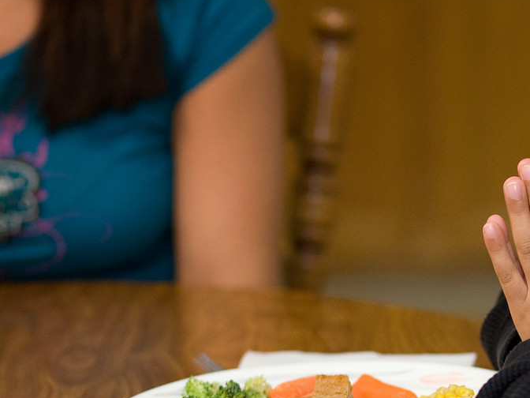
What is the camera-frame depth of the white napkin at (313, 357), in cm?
152.6
